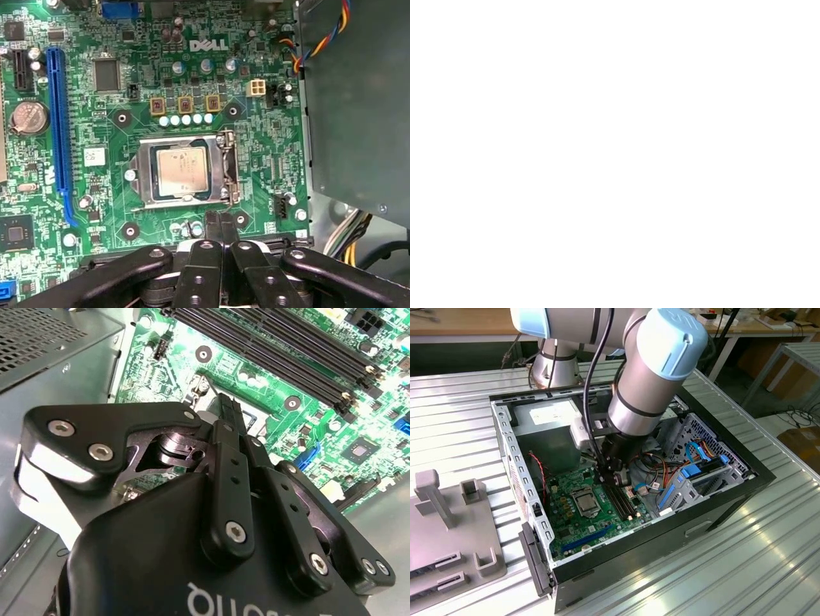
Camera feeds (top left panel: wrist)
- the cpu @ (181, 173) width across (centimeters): 3
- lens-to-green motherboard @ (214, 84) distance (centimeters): 21
